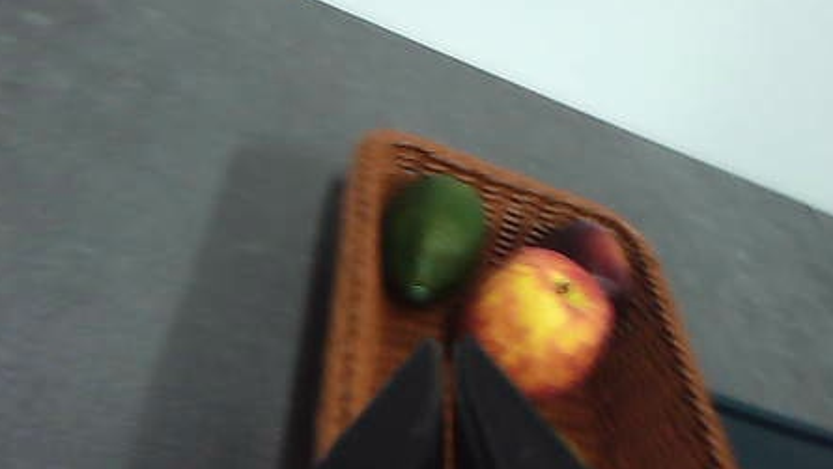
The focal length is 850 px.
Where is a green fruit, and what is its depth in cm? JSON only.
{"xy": [432, 232], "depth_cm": 43.3}
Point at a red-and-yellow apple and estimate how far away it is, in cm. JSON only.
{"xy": [540, 316], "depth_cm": 39.3}
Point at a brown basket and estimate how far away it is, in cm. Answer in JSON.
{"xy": [645, 425], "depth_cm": 42.5}
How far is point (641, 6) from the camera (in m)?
0.775
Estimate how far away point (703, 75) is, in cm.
82.1
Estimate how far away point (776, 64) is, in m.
0.819
